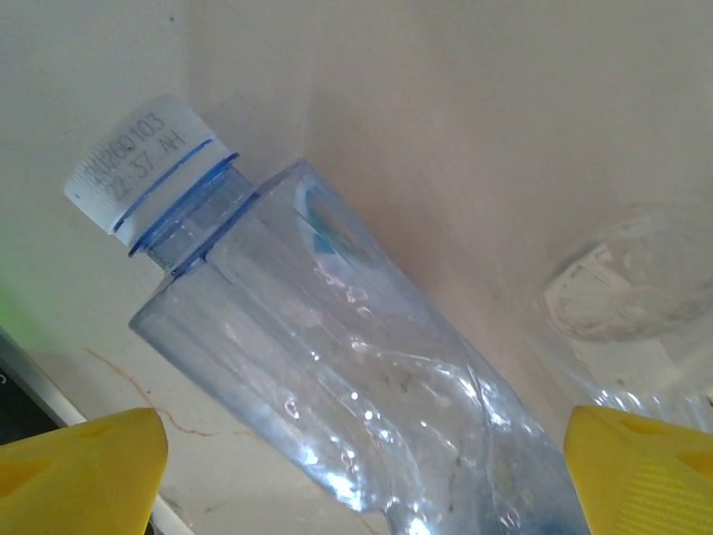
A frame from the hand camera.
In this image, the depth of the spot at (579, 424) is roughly 88 mm.
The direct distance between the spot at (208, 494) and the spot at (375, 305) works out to 90 mm.
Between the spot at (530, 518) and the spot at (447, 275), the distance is 101 mm.
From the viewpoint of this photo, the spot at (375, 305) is 136 mm away.
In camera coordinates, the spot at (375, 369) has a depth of 139 mm.
